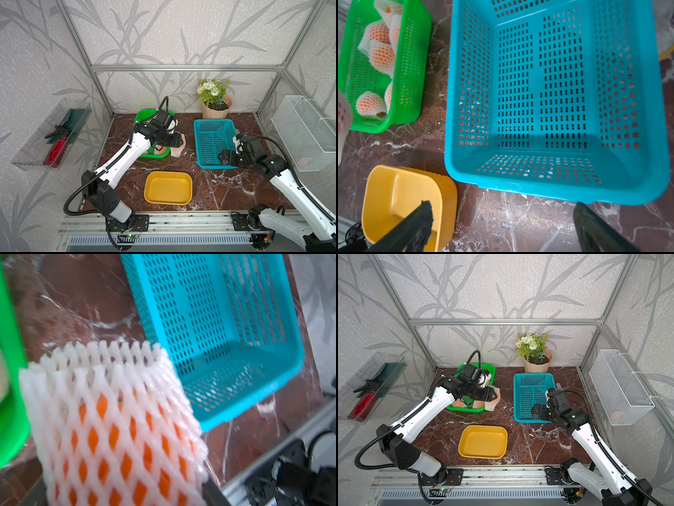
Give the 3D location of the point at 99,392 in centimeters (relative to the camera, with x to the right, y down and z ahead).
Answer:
(-2.4, 0.4, 6.6)

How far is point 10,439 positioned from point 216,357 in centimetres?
37.3

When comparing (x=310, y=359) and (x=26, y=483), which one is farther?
(x=310, y=359)

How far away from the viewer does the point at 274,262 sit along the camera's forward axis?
1.169ft

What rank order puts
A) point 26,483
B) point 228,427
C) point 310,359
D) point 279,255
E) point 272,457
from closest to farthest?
point 26,483 < point 279,255 < point 228,427 < point 272,457 < point 310,359

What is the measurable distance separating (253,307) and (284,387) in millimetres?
238

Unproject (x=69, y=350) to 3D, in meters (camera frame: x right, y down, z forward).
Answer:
(-0.037, -0.010, 0.067)

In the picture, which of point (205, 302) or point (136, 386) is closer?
point (136, 386)

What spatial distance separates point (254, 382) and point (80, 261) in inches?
13.02

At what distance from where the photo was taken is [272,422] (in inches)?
20.93

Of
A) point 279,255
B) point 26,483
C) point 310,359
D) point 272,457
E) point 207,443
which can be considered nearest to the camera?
point 26,483

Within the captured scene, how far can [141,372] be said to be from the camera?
76 millimetres

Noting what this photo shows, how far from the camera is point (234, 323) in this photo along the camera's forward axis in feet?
1.425

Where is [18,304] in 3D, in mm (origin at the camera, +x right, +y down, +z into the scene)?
(-211, -100, 232)

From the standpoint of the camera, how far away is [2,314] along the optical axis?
0.152 m

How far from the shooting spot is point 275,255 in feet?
1.156

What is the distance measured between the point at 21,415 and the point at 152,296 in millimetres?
190

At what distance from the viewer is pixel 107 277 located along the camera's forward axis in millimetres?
303

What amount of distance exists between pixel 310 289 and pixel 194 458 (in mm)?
718

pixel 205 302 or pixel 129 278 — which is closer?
pixel 129 278

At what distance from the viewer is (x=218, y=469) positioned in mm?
444

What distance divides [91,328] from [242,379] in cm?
26.2

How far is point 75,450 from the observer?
64 millimetres
